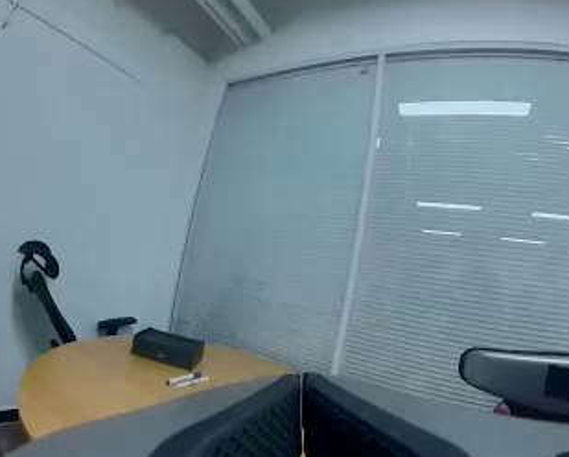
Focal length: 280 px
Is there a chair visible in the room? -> Yes, there is.
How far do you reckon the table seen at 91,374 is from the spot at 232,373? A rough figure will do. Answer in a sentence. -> The straight-line distance between the table seen at 91,374 and the spot at 232,373 is 54 centimeters.
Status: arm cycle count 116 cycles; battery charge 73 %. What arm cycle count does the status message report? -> 116 cycles.
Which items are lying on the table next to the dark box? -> Markers.
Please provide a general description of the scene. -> The photo shows an indoor room with pale walls and large glass panels fitted with horizontal blinds, in which bright lights are reflected. A wooden table holds a dark box and some markers, and a black chair stands near the wall. Dark gripper parts are visible along the lower edge.
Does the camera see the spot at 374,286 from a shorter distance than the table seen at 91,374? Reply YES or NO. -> NO
